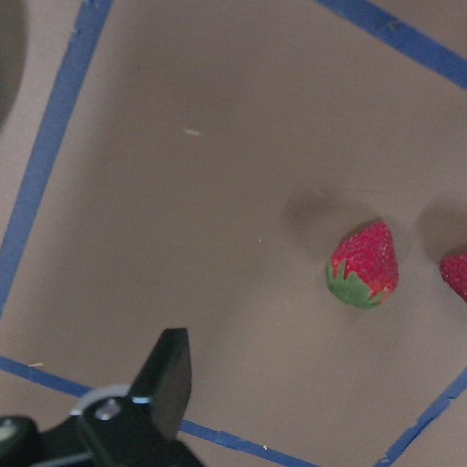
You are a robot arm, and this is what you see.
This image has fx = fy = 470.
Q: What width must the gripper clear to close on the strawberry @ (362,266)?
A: approx. 3.1 centimeters
